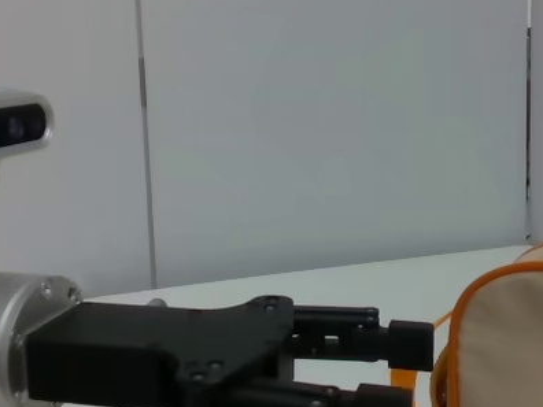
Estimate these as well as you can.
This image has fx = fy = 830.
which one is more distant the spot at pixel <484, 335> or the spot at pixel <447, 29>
the spot at pixel <447, 29>
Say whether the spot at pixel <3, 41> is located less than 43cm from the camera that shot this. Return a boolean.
false
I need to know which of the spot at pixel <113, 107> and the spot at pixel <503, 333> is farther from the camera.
the spot at pixel <113, 107>
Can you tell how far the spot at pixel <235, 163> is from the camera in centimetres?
84cm
